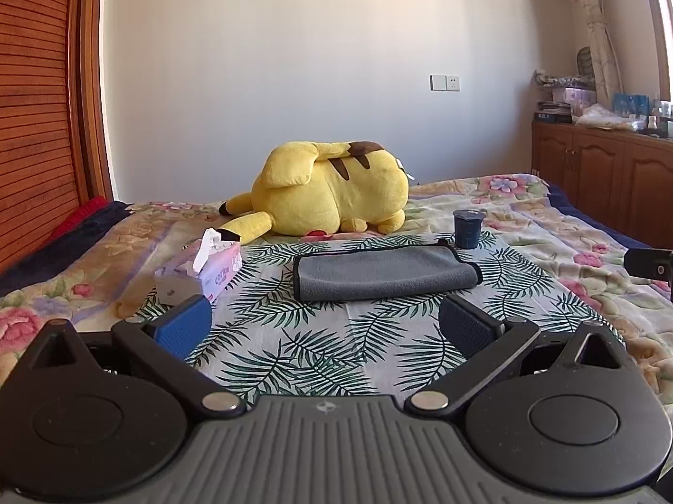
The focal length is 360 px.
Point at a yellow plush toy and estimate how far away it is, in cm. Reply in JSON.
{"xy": [325, 190], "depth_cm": 81.1}
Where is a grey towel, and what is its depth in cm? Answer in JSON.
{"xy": [384, 272], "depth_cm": 55.5}
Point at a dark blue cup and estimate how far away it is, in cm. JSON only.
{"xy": [467, 228], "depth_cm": 64.3}
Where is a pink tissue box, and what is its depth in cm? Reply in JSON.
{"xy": [203, 269], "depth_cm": 48.8}
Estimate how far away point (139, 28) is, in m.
1.531
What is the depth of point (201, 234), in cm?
84.0
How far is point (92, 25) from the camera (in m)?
1.401
